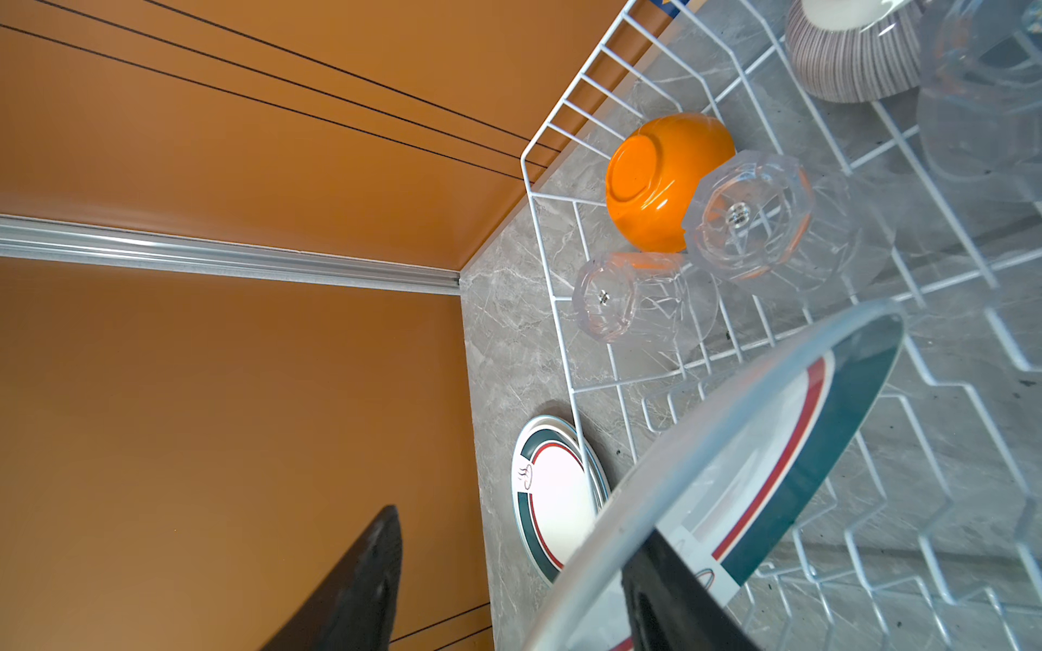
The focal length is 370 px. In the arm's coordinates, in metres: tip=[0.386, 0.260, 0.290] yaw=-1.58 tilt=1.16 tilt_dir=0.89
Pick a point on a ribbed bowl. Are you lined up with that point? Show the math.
Ribbed bowl: pixel (845, 50)
Where the gripper would land, going straight down: (771, 459)
Gap right in the picture: about 0.023 m
Gap up in the picture: about 0.204 m
Picture right, in the arm's axes = (cos(yaw), sin(yaw)) = (cos(-1.58), sin(-1.58)) = (-0.009, -1.000)
Picture up, in the arm's axes = (-sin(yaw), cos(yaw)) = (1.000, -0.009)
Move = gap right * picture right + gap up * picture up = 0.023 * (-0.009, -1.000) + 0.204 * (1.000, -0.009) = (0.204, -0.025) m
Goal = tip + move = (0.386, 0.260) + (0.204, -0.025) = (0.590, 0.235) m
Distance to move = sqrt(0.204^2 + (-0.025)^2) = 0.206 m
Lined up (within 0.02 m)? 0.206 >= 0.02, so no
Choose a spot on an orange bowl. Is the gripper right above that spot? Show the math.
Orange bowl: pixel (654, 180)
Where the gripper would land, going straight down: (771, 459)
Gap right in the picture: about -0.095 m
Gap up in the picture: about 0.179 m
Picture right, in the arm's axes = (cos(yaw), sin(yaw)) = (cos(-1.58), sin(-1.58)) = (-0.009, -1.000)
Picture up, in the arm's axes = (-sin(yaw), cos(yaw)) = (1.000, -0.009)
Move = gap right * picture right + gap up * picture up = -0.095 * (-0.009, -1.000) + 0.179 * (1.000, -0.009) = (0.180, 0.093) m
Goal = tip + move = (0.386, 0.260) + (0.180, 0.093) = (0.566, 0.353) m
Distance to move = sqrt(0.180^2 + 0.093^2) = 0.203 m
Lined up (within 0.02 m)? 0.203 >= 0.02, so no
